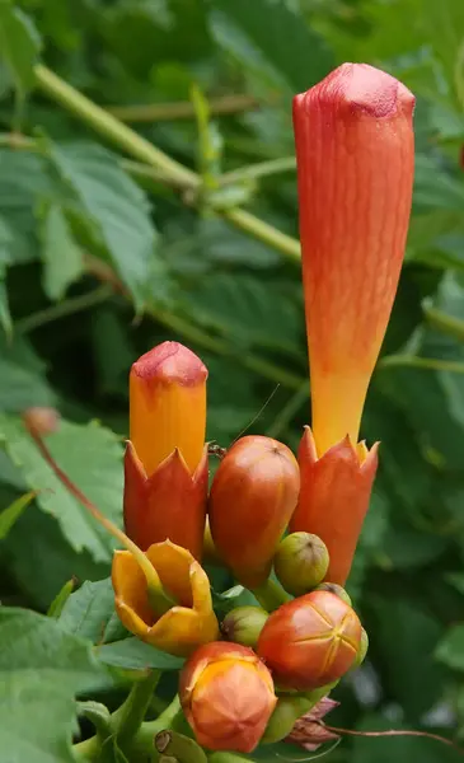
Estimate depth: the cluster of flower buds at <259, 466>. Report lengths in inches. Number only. 7.7
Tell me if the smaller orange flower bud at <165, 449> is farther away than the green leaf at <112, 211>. no
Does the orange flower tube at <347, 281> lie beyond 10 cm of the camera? yes
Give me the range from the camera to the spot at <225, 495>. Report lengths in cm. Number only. 19.7
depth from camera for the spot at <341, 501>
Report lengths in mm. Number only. 204
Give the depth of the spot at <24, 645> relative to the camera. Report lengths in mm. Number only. 190
